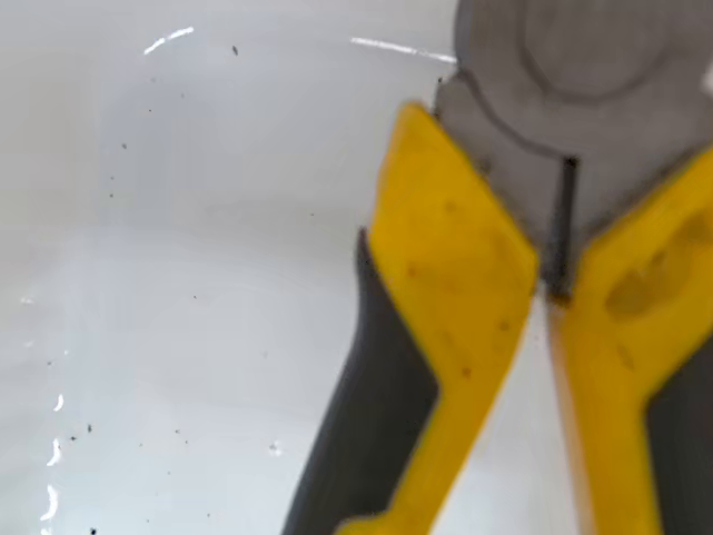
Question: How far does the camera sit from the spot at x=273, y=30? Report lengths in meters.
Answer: 0.207 meters

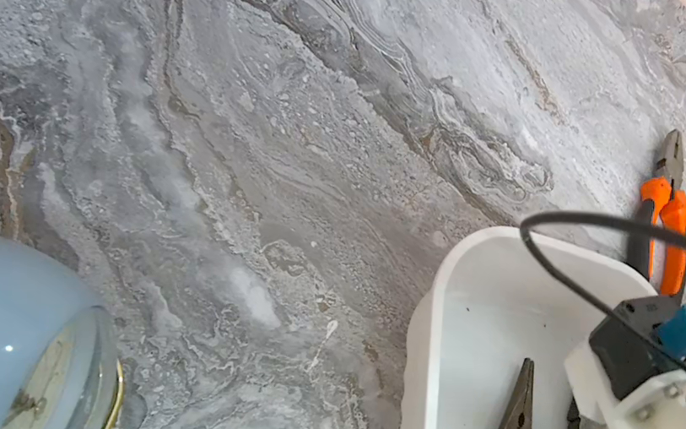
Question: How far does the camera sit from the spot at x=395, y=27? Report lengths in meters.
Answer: 0.398 meters

